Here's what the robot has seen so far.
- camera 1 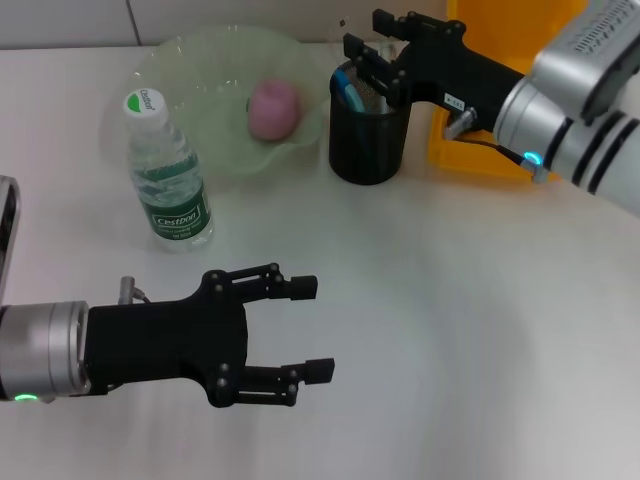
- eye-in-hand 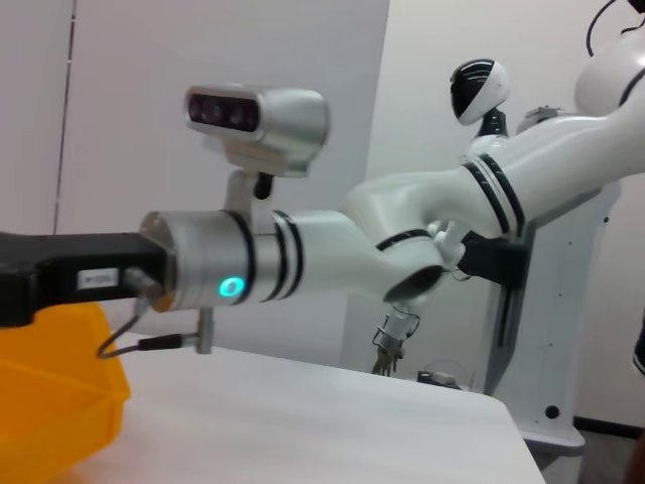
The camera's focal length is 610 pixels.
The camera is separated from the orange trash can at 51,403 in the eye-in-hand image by 0.5 meters.
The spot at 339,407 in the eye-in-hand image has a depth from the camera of 0.6 meters.
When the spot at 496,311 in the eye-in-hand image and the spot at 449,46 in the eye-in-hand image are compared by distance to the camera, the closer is the spot at 496,311 in the eye-in-hand image.
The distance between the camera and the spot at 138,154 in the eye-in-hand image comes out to 0.8 meters.
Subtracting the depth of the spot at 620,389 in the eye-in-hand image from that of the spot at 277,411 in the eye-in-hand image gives -2.1 meters.
